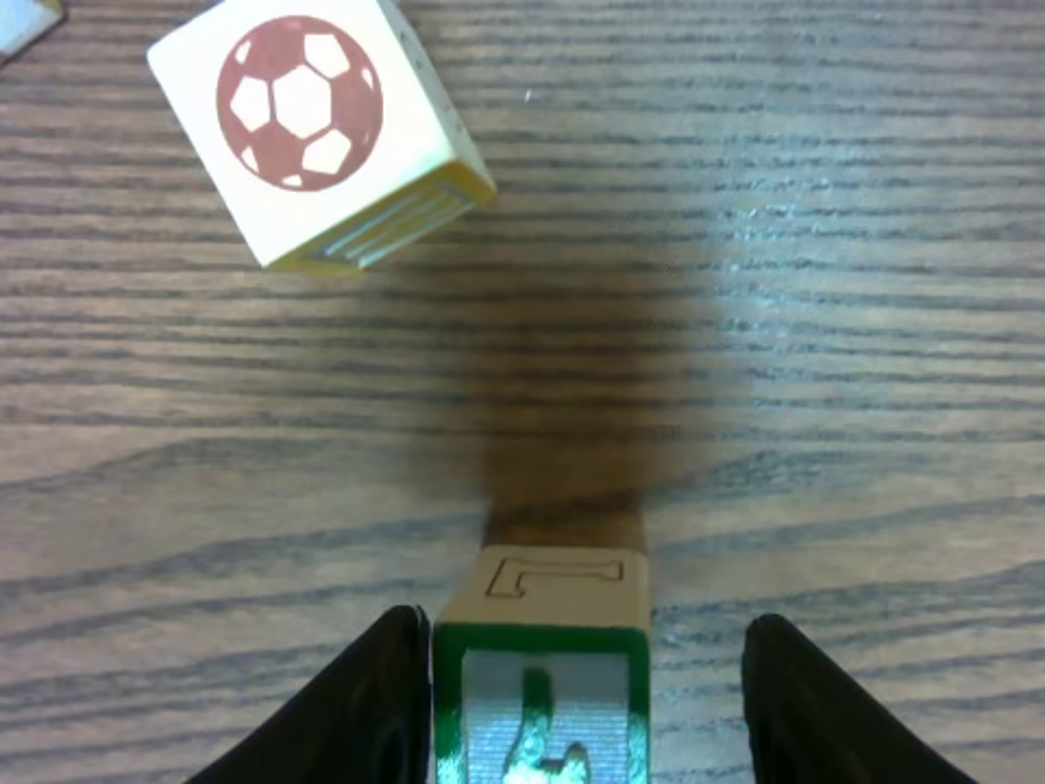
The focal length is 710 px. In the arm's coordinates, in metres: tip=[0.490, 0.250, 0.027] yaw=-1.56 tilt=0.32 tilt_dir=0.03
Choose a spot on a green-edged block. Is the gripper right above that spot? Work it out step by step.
Green-edged block: pixel (538, 684)
Spot straight below the gripper: (601, 648)
Offset right in the picture ≈ -0.008 m
Offset up in the picture ≈ 0.000 m
Picture right, in the arm's axes = (cos(yaw), sin(yaw)) = (cos(-1.56), sin(-1.56)) = (0.011, -1.000)
Picture up, in the arm's axes = (-sin(yaw), cos(yaw)) = (1.000, 0.011)
Move = offset right · picture right + offset up · picture up = -0.008 · (0.011, -1.000) + 0.000 · (1.000, 0.011) = (0.000, 0.008) m
Target = tip + move = (0.490, 0.250) + (0.000, 0.008) = (0.490, 0.258) m
Distance to move = √(0.000² + 0.008²) = 0.008 m
Lined up (within 0.02 m)? 0.008 < 0.02, so yes
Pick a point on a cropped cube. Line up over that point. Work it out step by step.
Cropped cube: pixel (308, 96)
Spot straight below the gripper: (601, 648)
Offset right in the picture ≈ -0.036 m
Offset up in the picture ≈ 0.071 m
Picture right, in the arm's axes = (cos(yaw), sin(yaw)) = (cos(-1.56), sin(-1.56)) = (0.011, -1.000)
Picture up, in the arm's axes = (-sin(yaw), cos(yaw)) = (1.000, 0.011)
Move = offset right · picture right + offset up · picture up = -0.036 · (0.011, -1.000) + 0.071 · (1.000, 0.011) = (0.071, 0.037) m
Target = tip + move = (0.490, 0.250) + (0.071, 0.037) = (0.561, 0.287) m
Distance to move = √(0.071² + 0.037²) = 0.080 m
Lined up already (within 0.02 m)? 0.080 ≥ 0.02, so no
